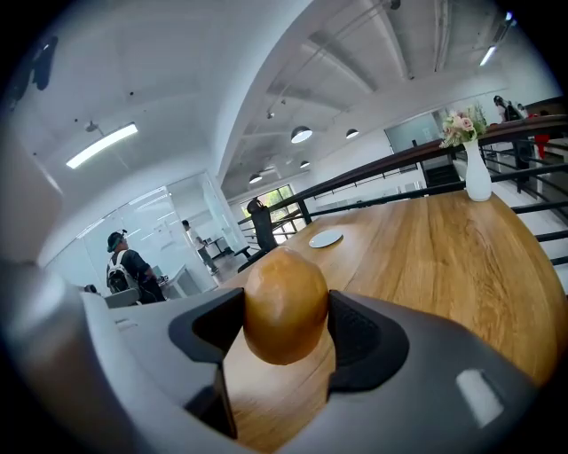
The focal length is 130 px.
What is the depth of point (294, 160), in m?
6.590
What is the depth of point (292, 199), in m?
1.356
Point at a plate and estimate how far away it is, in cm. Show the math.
Position in the image: (326, 238)
Edge pixels: (309, 246), (339, 231)
Apparent span = √((339 - 309)² + (246 - 231)²) = 34 px
Actual span ≈ 15.4 cm
Depth = focal length × actual span / apparent span = 130 × 15.4 / 34 = 58.9 cm
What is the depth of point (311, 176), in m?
7.185
